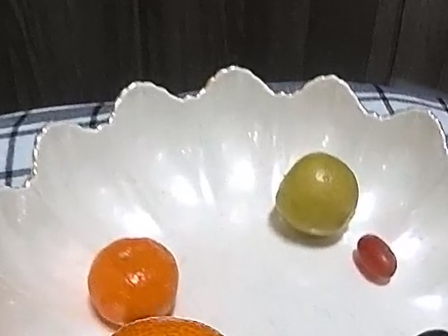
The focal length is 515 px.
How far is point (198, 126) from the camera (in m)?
0.310
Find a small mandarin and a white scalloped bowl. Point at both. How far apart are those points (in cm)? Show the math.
Small mandarin: pixel (131, 278), depth ≈ 23.7 cm
White scalloped bowl: pixel (52, 167), depth ≈ 27.0 cm
Offset across the image ≈ 7.2 cm
Depth offset = 27.0 − 23.7 = 3.3 cm
Straight-line distance = √(offset across the image² + depth offset²) = √(7.2² + 3.3²) = 7.9 cm
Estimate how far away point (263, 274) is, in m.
0.278
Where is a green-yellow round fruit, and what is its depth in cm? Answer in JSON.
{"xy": [315, 195], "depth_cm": 26.8}
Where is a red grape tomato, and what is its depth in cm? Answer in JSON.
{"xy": [376, 258], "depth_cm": 26.4}
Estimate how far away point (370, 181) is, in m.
0.298
